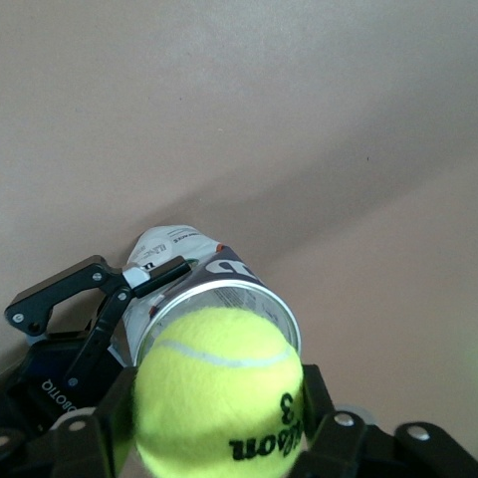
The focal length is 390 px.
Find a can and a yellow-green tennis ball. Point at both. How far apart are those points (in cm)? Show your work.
Can: pixel (220, 281), depth ≈ 18.9 cm
Yellow-green tennis ball: pixel (218, 400), depth ≈ 12.3 cm
Difference across the image ≈ 3.2 cm
Depth difference = 18.9 − 12.3 = 6.6 cm
Total distance = √(difference across the image² + depth difference²) = √(3.2² + 6.6²) = 7.3 cm
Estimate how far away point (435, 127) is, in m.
0.390
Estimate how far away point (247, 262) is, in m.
0.386
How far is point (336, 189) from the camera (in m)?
0.385
